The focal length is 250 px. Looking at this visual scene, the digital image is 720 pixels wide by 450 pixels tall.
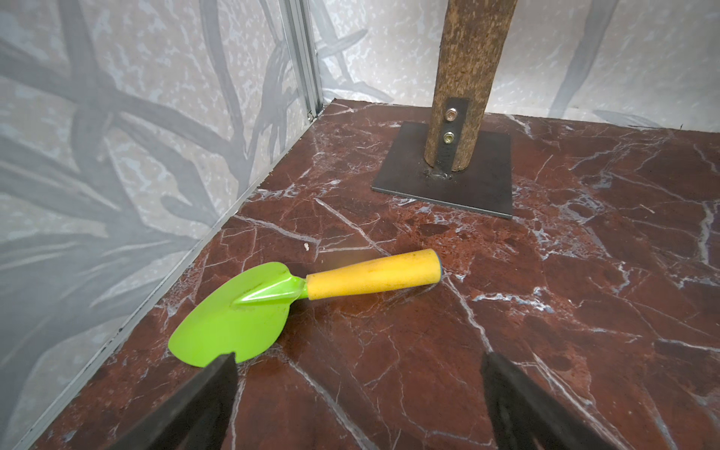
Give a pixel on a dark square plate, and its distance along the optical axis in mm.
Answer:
(443,171), 281 mm

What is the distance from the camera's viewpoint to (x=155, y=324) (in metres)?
0.20

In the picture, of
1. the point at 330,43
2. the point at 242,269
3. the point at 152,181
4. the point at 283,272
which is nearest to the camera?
the point at 283,272

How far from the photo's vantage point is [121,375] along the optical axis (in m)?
0.18

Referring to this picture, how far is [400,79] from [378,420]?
41.9 cm

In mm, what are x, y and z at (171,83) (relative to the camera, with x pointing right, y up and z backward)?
(-189, 132, -254)

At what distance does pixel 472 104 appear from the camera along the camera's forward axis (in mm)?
232

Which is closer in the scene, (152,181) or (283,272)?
(283,272)

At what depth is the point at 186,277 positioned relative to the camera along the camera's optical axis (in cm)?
22.5

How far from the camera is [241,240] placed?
0.817ft

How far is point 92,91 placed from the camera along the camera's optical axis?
0.20 metres

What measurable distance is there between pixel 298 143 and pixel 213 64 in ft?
0.41

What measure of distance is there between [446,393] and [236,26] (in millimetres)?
416

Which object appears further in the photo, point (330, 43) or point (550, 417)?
point (330, 43)

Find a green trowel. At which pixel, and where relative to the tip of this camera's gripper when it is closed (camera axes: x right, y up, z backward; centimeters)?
(308,287), offset (-3.6, 0.8, -8.4)

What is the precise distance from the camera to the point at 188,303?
8.20 inches

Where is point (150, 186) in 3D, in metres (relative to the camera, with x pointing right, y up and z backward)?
(-0.210, 0.035, -0.253)

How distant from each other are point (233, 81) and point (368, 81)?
8.37 inches

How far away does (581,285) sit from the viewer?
0.640 feet

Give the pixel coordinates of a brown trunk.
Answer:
(463, 86)
